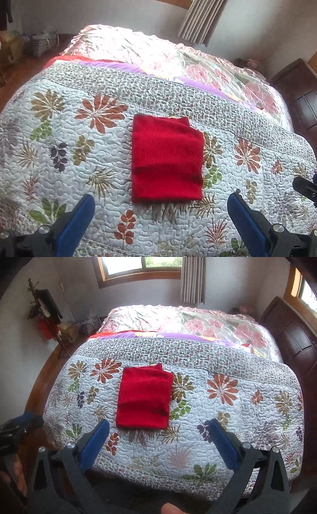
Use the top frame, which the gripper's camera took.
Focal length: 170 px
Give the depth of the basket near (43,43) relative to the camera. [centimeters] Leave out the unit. 154.7
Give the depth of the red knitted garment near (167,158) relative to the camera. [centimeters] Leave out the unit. 49.6
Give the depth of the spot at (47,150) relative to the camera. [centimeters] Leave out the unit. 42.3
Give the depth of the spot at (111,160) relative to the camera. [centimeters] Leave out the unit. 47.0
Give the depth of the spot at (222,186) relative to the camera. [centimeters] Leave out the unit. 50.5
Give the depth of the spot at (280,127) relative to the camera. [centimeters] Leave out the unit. 72.3
